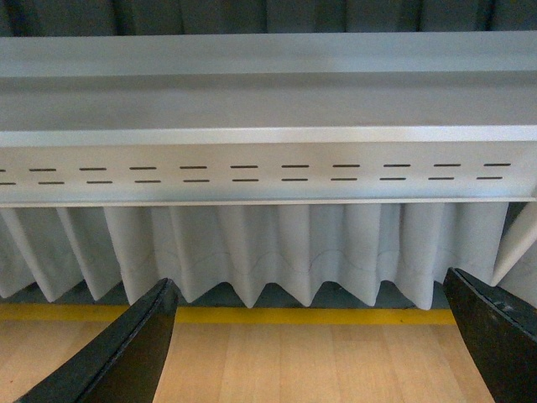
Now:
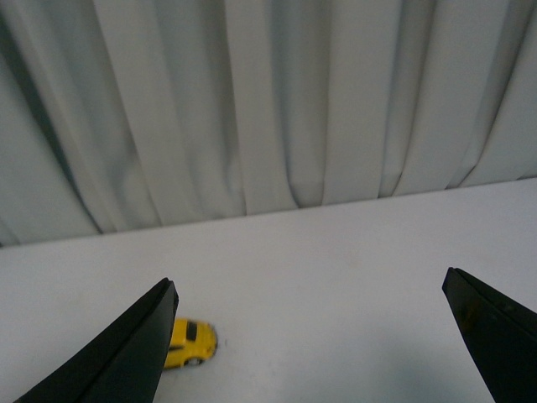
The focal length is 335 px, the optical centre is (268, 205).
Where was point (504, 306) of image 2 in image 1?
on the gripper
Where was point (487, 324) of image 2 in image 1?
on the gripper
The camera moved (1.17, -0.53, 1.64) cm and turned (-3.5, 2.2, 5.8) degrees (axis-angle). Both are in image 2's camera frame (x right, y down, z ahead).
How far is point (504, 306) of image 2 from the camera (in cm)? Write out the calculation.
In image 1: it moves with the camera, so can't triangulate
Depth ≈ 7.9 cm
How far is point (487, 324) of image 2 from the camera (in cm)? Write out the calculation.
In image 1: it moves with the camera, so can't triangulate
Depth ≈ 8.2 cm
